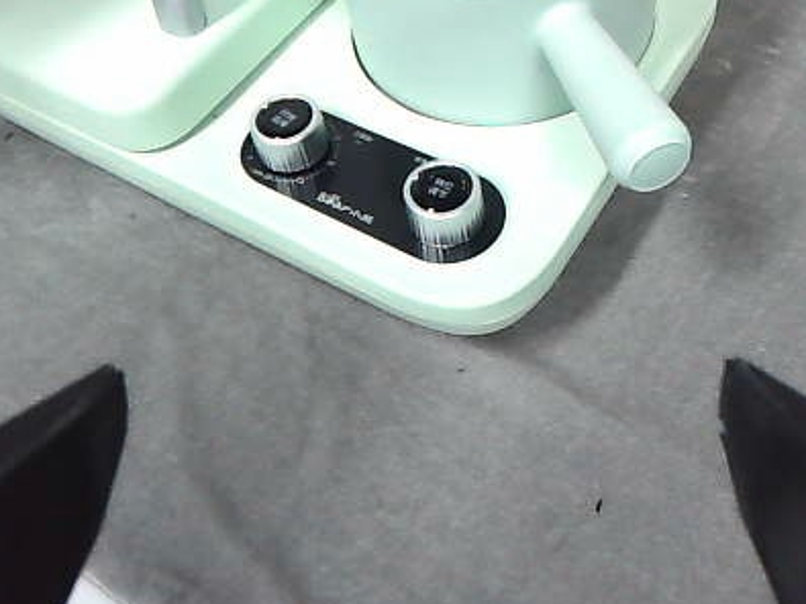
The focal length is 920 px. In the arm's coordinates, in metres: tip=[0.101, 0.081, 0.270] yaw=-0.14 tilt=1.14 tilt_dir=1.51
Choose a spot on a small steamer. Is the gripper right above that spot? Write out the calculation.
Small steamer: pixel (498, 43)
Going straight down, the gripper lands: below the image
Offset right in the image: about 0.010 m
Offset up in the image: about 0.241 m
Image right, in the arm's axes = (cos(yaw), sin(yaw)) = (cos(-0.14), sin(-0.14)) = (0.990, -0.140)
Image up, in the arm's axes = (-sin(yaw), cos(yaw)) = (0.140, 0.990)
Move = offset right * image right + offset up * image up = 0.010 * (0.990, -0.140) + 0.241 * (0.140, 0.990) = (0.044, 0.237) m
Target = tip + move = (0.101, 0.081) + (0.044, 0.237) = (0.145, 0.318) m
Length of the move = sqrt(0.044^2 + 0.237^2) = 0.241 m
Lined up (within 0.02 m)? 0.241 >= 0.02, so no
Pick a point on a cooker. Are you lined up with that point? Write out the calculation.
Cooker: pixel (570, 192)
Going straight down, the gripper lands: below the image
Offset right in the image: about 0.034 m
Offset up in the image: about 0.204 m
Image right, in the arm's axes = (cos(yaw), sin(yaw)) = (cos(-0.14), sin(-0.14)) = (0.990, -0.140)
Image up, in the arm's axes = (-sin(yaw), cos(yaw)) = (0.140, 0.990)
Move = offset right * image right + offset up * image up = 0.034 * (0.990, -0.140) + 0.204 * (0.140, 0.990) = (0.062, 0.197) m
Target = tip + move = (0.101, 0.081) + (0.062, 0.197) = (0.163, 0.278) m
Length of the move = sqrt(0.062^2 + 0.197^2) = 0.207 m
Lined up (within 0.02 m)? 0.207 >= 0.02, so no
